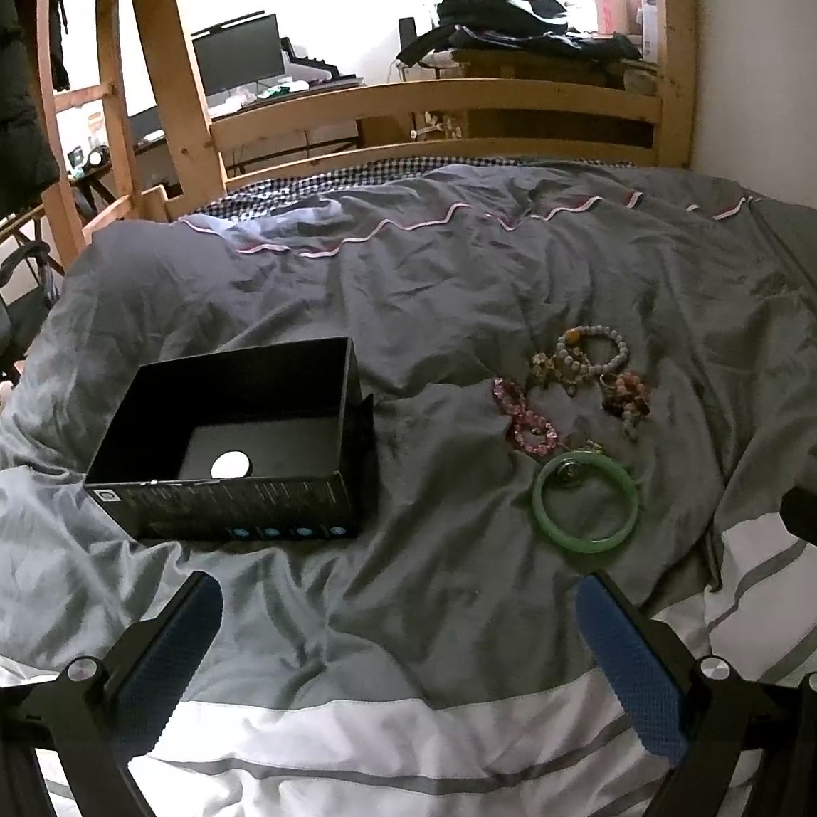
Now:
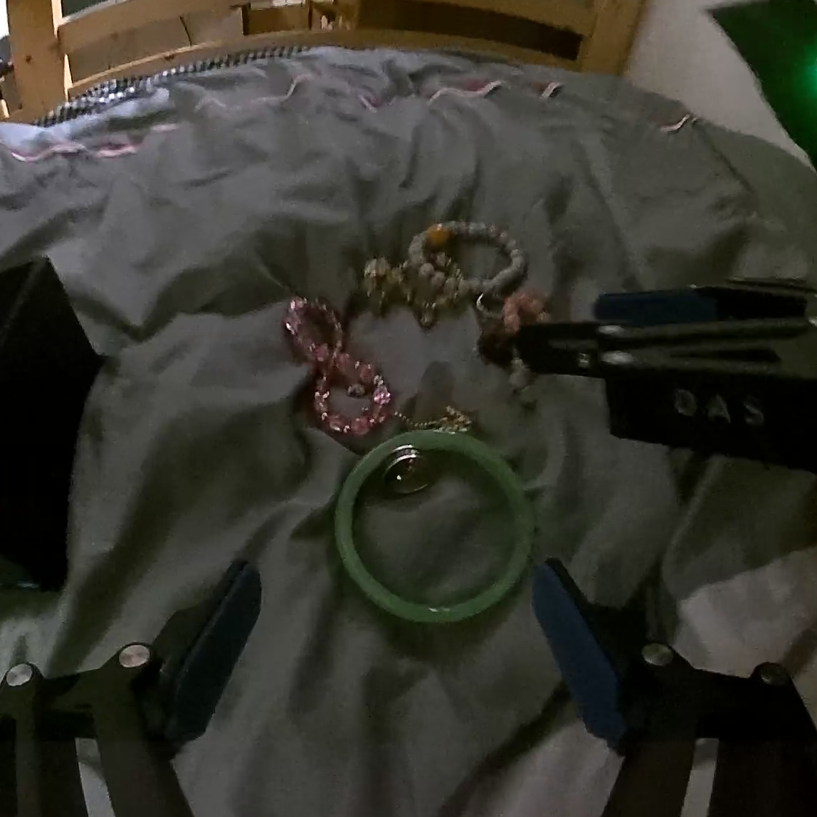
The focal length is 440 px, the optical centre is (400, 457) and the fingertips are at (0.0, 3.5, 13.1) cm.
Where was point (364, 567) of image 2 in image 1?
[550, 521]
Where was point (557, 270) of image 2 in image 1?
[649, 356]
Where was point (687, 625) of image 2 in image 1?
[728, 550]
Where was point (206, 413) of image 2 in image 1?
[465, 438]
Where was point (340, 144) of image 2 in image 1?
[503, 270]
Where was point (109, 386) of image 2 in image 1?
[392, 420]
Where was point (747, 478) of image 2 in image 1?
[766, 464]
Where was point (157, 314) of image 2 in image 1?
[413, 382]
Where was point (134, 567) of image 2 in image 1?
[423, 516]
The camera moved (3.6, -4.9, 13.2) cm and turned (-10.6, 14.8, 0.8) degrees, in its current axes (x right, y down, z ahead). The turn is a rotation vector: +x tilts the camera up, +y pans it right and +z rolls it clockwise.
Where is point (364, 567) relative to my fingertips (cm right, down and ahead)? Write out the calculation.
In image 1: (550, 521)
Lens distortion: small
With the camera's turn undone = (550, 521) rotated by (10.6, -14.8, -0.8) degrees = (430, 436)
Parallax in y = 436 − 567 = -131 px
Pixels from centre = 436 − 457 = -21 px
Depth = (focal length × move down − pixels from centre × move ahead) ÷ parallax = (440 × (-4.9) − (-21) × 13.2) ÷ (-131) = (-2156 − (-277.2)) ÷ (-131) = -1878.8 ÷ (-131) = 14.3 cm
Right of the camera = (x − centre x) × depth ÷ focal length = (364 − 400) × 14.3 ÷ 440 = -1.2 cm
Down from the camera = (y − centre y) × depth ÷ focal length = (567 − 457) × 14.3 ÷ 440 = 3.6 cm
From the fingertips = (right, down, depth) − fingertips = (-1.2, 3.6, 14.3) − (0.0, 3.5, 13.1) = (-1.2, 0.1, 1.2) cm
Is that point where the fingertips would close? maybe
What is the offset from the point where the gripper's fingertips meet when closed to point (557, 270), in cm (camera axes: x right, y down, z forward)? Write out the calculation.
In image 1: (649, 356)
Lens distortion: too large to triangulate
Depth by eye ≈ 23.1 cm
Right of the camera ≈ 9.2 cm
Down from the camera ≈ -11.0 cm
From the fingertips = (right, down, depth) − fingertips = (9.2, -11.0, 23.1) − (0.0, 3.5, 13.1) = (9.2, -14.5, 10.0) cm
Is that point where the fingertips would close? no
